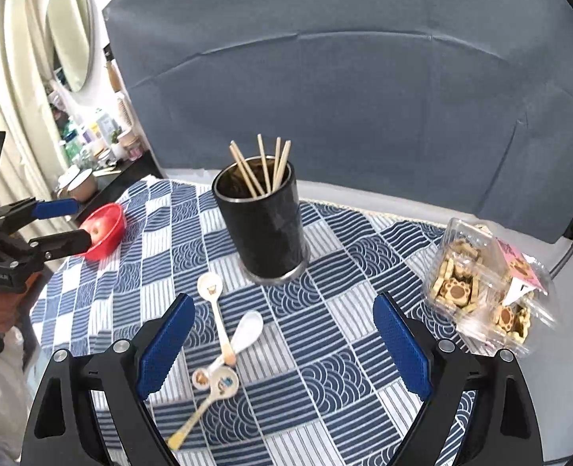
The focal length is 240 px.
Depth of the spot at (209, 205) from the viewer? Measure in meters. Reply in plain English.
Answer: It's roughly 0.527 m from the lens.
Which is at a greater distance from the camera, the spot at (305, 287) or the spot at (271, 377)? Reply in plain English.
Answer: It would be the spot at (305, 287).
Give me the range from the camera to the spot at (242, 174). Measure in meters. Reply in plain English.
Answer: About 0.327 m.
Depth of the spot at (157, 339) from the viewer? Measure in meters. Reply in plain English.
Answer: Looks like 0.072 m.
how far is the spot at (157, 339) from the spot at (435, 169) in real life
Measure in meters. Reply in plain English.
Answer: Around 0.446 m.
